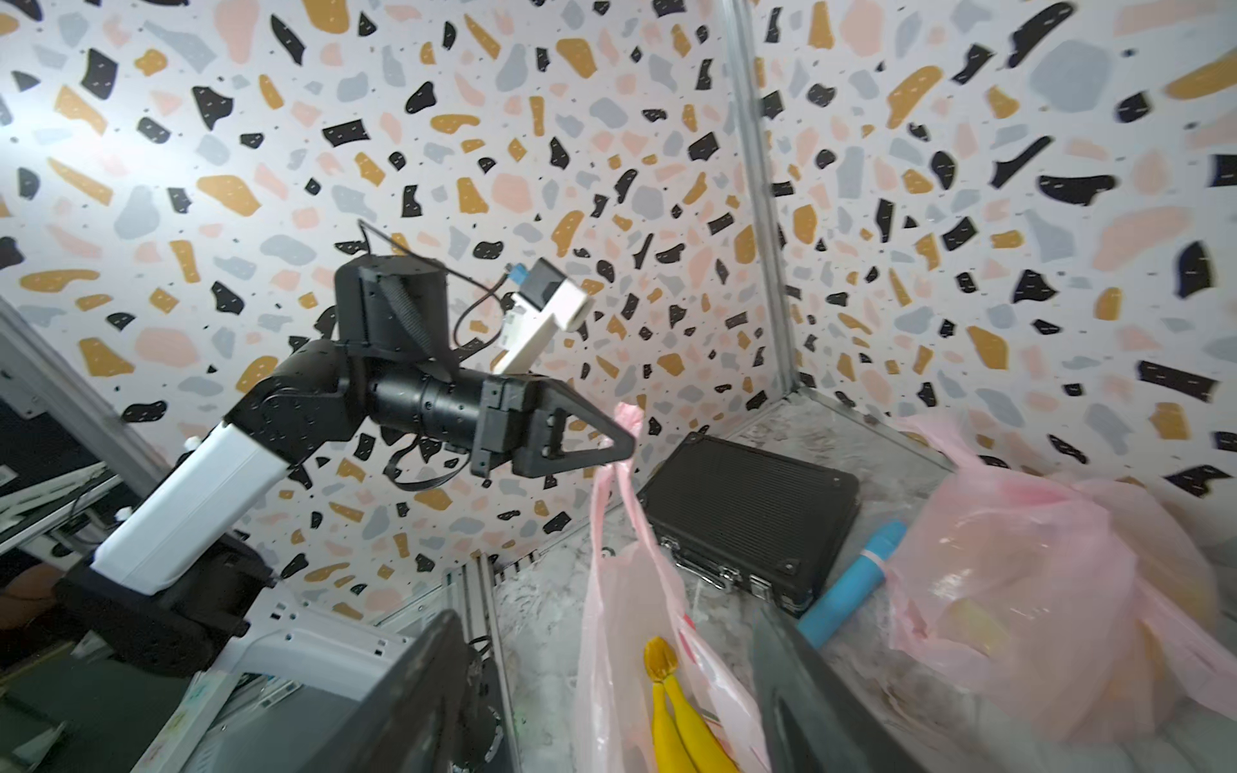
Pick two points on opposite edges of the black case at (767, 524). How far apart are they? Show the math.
True size ≈ 29.8 cm
Edge pixels: (649, 480), (839, 551)
Size in pixels = √((839 − 649)² + (551 − 480)²) = 203 px
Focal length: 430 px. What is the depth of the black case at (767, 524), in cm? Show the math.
Depth = focal length × true size / size in pixels = 430 × 29.8 / 203 = 63.1 cm
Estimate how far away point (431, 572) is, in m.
0.814
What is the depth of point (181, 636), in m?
0.361
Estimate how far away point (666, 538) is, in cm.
67.0
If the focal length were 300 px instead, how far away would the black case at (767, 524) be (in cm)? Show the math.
Depth = focal length × true size / size in pixels = 300 × 29.8 / 203 = 44.0 cm
